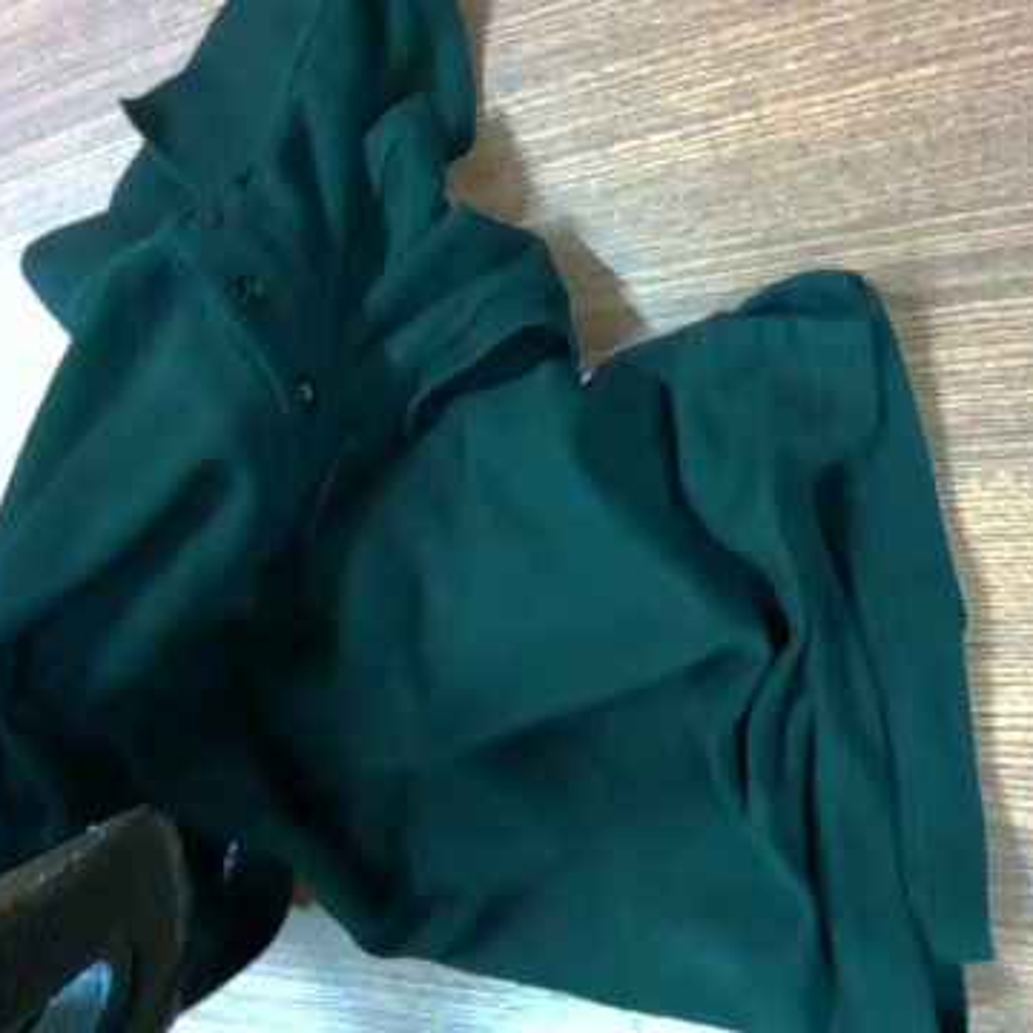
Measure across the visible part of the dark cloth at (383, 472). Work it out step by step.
Real size ≈ 28.2 cm
Endpoints: (44, 404), (952, 587)
Apparent size = √((952 - 44)² + (587 - 404)²) = 926 px
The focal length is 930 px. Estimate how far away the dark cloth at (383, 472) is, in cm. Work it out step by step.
Depth = focal length · real size / apparent size = 930 · 28.2 / 926 = 28.3 cm
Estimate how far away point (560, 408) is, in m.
0.26
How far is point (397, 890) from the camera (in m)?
0.30
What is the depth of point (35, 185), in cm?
40.0
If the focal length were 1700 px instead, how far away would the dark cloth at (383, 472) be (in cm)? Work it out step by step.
Depth = focal length · real size / apparent size = 1700 · 28.2 / 926 = 51.8 cm
